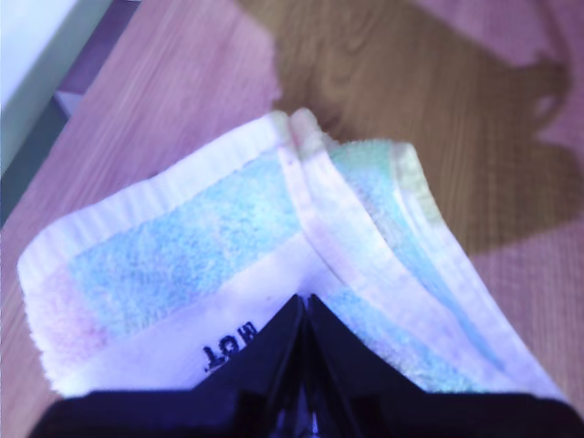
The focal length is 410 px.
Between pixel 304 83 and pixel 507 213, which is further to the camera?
pixel 304 83

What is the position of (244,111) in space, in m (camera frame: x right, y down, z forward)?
(-0.024, -0.049, 0.185)

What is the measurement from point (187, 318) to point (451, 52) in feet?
0.557

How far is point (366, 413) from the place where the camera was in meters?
0.062

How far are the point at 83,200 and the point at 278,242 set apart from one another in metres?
0.086

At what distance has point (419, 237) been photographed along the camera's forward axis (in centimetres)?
13.8

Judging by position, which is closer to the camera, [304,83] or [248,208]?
[248,208]

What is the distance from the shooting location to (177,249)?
134 mm

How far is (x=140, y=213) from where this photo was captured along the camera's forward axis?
0.137 m

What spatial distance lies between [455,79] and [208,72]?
0.115 m

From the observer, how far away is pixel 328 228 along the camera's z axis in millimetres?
137

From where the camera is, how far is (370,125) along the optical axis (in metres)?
0.180

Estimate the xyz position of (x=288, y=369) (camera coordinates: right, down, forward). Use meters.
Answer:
(-0.002, 0.033, 0.094)

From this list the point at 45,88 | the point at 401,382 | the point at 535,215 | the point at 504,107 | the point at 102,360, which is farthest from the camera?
the point at 45,88

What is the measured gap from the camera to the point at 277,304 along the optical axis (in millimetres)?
130

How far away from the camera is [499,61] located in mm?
195

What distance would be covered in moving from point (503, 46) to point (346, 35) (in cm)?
7.6

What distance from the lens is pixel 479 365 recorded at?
0.406 ft

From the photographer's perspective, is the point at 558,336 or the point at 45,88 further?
the point at 45,88

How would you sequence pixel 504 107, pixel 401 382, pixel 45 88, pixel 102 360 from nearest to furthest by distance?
pixel 401 382 → pixel 102 360 → pixel 504 107 → pixel 45 88

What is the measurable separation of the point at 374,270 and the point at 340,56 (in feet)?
0.377

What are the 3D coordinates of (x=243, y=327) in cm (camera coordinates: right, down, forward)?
(-1.7, 3.3, 12.7)

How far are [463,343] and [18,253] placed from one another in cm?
16.1
